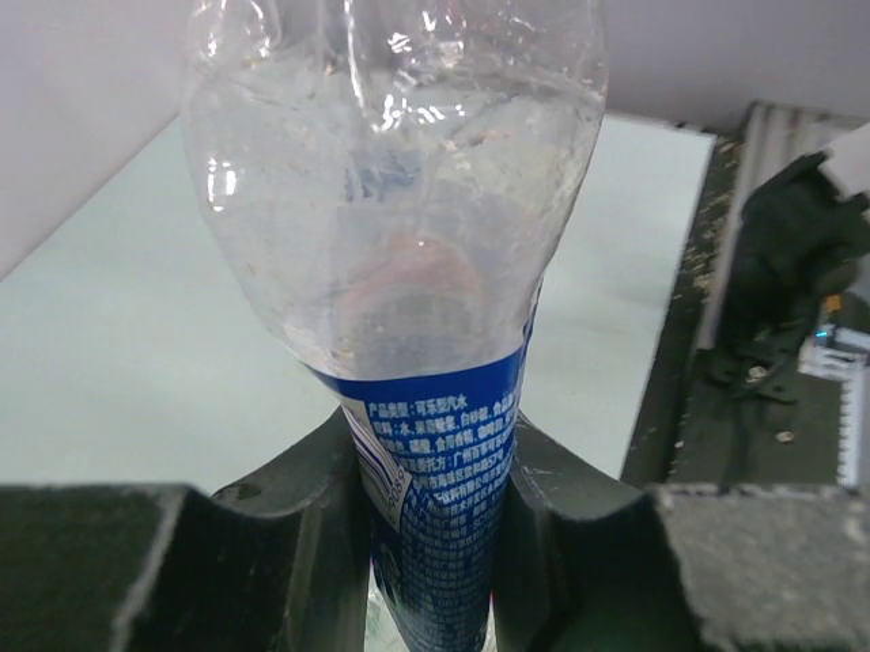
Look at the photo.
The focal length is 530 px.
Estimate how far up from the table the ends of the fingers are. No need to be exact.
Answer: 303 mm
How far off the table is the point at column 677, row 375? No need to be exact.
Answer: 0 mm
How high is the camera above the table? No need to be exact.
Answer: 438 mm
